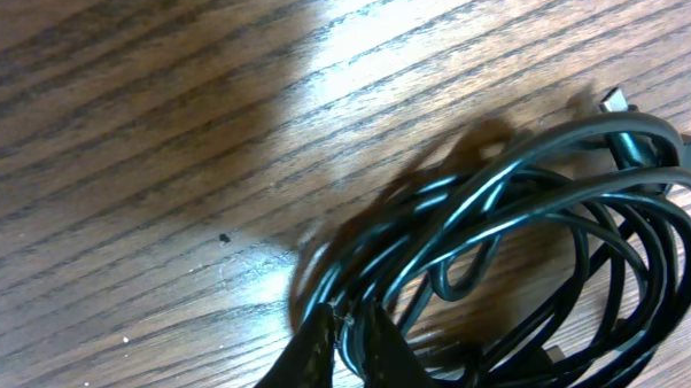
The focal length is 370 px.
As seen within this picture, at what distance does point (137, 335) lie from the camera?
0.348 ft

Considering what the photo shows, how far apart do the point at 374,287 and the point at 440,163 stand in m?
0.040

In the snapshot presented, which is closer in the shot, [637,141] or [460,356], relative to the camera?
[637,141]

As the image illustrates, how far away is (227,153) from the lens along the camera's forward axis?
0.088 metres

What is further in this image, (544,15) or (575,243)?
(575,243)

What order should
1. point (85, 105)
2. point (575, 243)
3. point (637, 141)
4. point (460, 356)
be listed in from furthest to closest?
point (460, 356)
point (575, 243)
point (637, 141)
point (85, 105)

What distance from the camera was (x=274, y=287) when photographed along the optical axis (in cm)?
11.1

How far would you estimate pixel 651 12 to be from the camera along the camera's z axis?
0.100m

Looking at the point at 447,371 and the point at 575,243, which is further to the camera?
the point at 447,371

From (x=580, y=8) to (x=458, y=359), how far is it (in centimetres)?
13.2

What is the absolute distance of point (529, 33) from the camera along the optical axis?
0.308 ft

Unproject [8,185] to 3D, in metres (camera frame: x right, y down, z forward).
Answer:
(-0.071, -0.002, 0.079)

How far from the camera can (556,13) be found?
93mm

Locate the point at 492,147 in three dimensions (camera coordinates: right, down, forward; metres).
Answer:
(0.043, -0.014, 0.108)

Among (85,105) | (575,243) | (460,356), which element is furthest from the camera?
(460,356)

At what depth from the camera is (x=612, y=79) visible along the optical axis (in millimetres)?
108

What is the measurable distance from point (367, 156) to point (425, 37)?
3.2 centimetres

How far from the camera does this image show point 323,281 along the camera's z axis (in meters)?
0.111

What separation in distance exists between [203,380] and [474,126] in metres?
0.115

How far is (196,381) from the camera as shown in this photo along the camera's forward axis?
0.121 metres

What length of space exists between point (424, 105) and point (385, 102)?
0.011m

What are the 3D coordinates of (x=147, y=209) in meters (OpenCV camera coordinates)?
(-0.047, 0.004, 0.090)

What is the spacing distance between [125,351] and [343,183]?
3.12 inches
